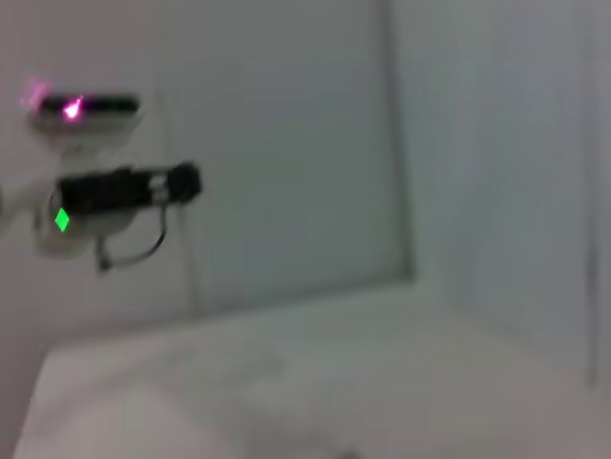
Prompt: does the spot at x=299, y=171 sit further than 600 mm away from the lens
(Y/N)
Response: Y

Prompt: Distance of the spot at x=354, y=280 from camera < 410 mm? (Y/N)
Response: N

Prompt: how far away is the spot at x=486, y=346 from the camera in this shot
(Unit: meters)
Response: 0.780 m

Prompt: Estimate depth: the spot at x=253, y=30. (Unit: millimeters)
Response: 878 mm

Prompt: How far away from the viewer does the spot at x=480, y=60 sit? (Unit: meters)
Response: 0.728 m

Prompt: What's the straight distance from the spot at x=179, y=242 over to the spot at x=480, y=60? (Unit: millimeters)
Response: 512 mm

